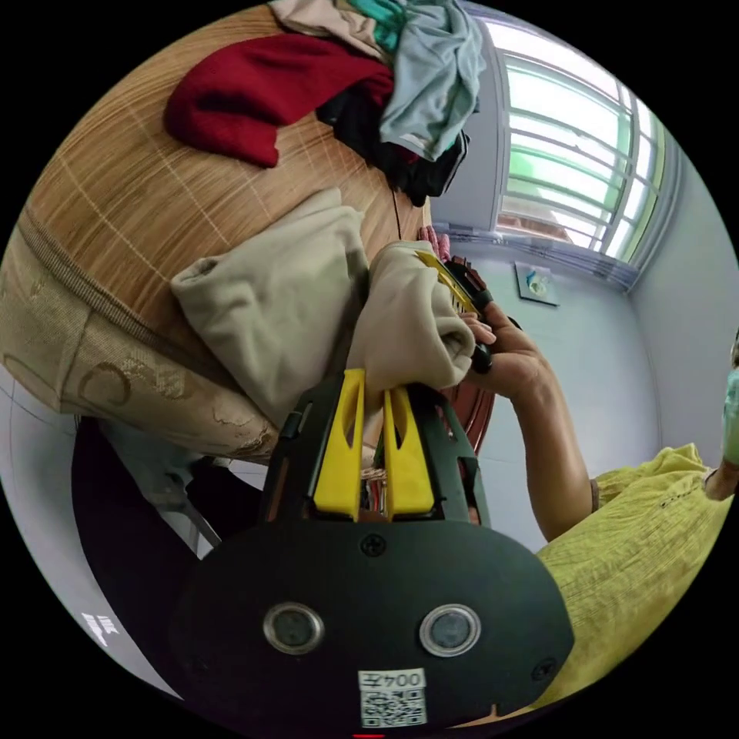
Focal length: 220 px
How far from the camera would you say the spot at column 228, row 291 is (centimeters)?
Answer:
16 centimeters.
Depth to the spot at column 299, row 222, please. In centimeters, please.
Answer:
23 centimeters.
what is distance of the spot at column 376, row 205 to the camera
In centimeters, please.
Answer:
51 centimeters.
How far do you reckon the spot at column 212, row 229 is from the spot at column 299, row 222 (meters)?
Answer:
0.12 meters.
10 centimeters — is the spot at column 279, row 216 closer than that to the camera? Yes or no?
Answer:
No.
